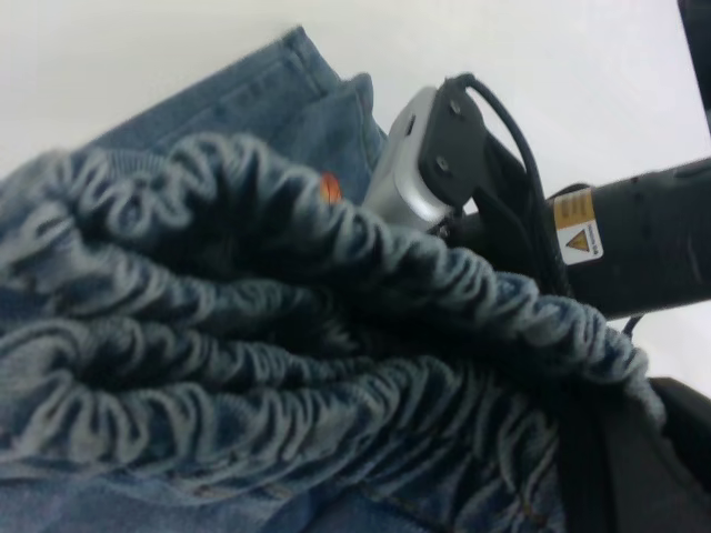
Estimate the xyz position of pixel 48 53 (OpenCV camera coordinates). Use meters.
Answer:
(-0.138, -0.096, 0.300)

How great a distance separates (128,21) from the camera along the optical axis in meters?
0.329

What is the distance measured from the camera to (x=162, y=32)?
1.110 feet

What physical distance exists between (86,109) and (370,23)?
0.191 metres

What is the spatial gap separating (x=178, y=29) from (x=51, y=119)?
85 mm

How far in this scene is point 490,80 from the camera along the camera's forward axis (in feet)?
1.540

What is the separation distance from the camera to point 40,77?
296 mm

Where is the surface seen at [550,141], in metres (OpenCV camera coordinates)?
(0.135, -0.095, 0.492)

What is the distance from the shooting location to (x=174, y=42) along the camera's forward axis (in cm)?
34.1

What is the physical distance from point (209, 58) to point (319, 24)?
0.261 feet

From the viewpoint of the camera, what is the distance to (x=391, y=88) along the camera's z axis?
0.418 m

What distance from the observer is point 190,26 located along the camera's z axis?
34.9cm

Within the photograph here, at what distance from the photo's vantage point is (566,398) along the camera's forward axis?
11.5 cm

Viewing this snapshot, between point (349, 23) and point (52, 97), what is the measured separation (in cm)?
18.6

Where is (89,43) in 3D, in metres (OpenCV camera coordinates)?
(-0.125, -0.105, 0.313)

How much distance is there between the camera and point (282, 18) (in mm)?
384

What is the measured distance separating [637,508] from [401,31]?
15.53 inches
